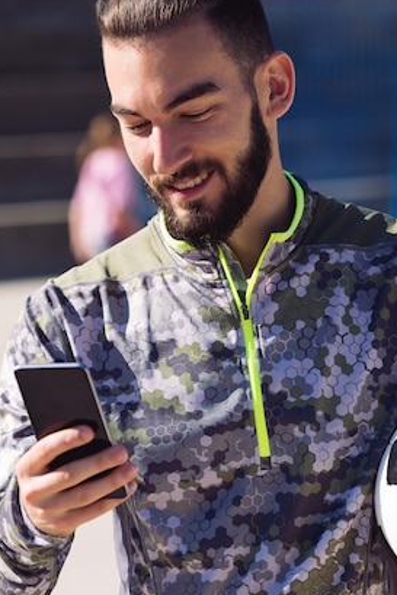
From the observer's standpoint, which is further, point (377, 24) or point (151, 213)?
point (377, 24)

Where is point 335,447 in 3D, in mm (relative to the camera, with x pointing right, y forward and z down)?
(179, 2022, 196)

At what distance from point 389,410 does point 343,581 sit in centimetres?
23

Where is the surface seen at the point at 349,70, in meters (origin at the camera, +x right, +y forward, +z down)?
(1.24, 12.56, -1.86)

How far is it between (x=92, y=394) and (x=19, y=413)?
0.25 metres

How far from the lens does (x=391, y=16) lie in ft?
42.9

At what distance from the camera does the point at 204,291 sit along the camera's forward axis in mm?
2054

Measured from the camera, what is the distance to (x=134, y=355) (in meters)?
2.04

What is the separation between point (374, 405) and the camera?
206cm

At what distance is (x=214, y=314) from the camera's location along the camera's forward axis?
2.04 meters

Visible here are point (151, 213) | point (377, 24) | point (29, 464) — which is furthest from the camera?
point (377, 24)

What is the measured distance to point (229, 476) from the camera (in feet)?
6.57

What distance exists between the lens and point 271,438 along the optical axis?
6.54 ft

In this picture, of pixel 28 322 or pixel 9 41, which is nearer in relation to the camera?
pixel 28 322

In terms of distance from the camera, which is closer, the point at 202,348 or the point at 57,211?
the point at 202,348

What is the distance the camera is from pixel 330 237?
2.10m

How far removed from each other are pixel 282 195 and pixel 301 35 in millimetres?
10465

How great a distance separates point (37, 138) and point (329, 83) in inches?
95.9

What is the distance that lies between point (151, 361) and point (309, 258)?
254 millimetres

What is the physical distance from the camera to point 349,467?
205cm

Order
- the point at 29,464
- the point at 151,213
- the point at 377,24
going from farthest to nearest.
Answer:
the point at 377,24, the point at 151,213, the point at 29,464

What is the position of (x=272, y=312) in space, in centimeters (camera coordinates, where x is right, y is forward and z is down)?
(10, 203, 2)

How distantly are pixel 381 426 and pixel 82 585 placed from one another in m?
3.09
